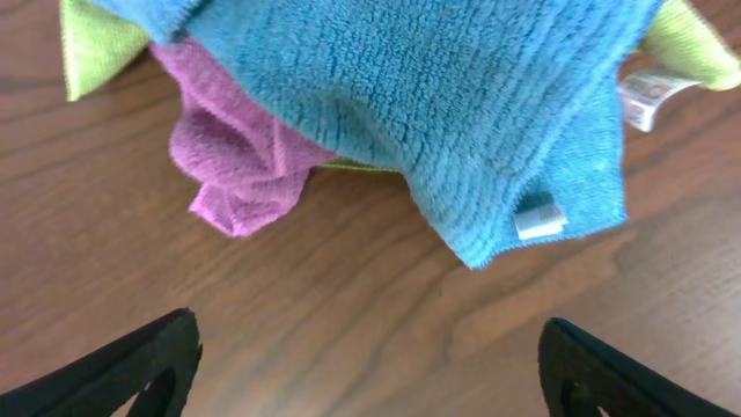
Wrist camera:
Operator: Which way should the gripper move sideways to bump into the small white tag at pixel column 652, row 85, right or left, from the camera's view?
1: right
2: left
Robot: 1
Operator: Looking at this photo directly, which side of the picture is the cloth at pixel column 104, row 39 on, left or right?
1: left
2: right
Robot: 1
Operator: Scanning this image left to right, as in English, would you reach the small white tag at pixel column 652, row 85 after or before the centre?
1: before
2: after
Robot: 2
